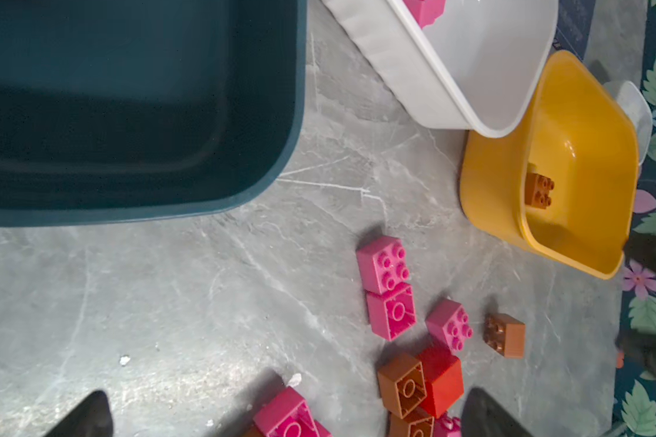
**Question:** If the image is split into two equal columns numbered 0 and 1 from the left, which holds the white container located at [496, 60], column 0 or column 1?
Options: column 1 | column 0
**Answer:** column 1

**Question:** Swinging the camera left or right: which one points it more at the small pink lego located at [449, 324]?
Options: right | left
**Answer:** right

